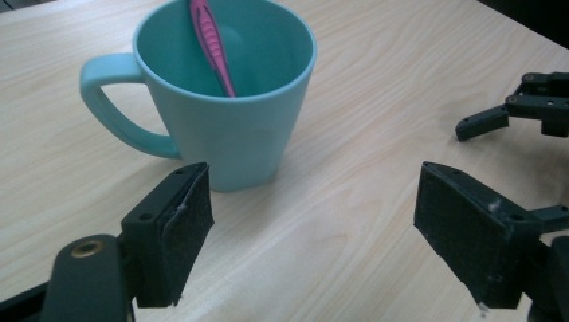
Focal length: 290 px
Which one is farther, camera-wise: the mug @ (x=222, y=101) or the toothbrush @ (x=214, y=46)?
toothbrush

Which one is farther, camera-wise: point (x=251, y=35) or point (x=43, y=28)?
point (x=43, y=28)

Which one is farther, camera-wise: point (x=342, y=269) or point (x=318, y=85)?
point (x=318, y=85)

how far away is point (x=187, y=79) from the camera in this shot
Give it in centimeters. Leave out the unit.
18.8

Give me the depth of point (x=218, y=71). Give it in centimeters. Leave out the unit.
17.1

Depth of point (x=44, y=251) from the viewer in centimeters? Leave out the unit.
17.0

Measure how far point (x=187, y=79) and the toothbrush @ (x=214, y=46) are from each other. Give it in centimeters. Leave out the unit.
3.4

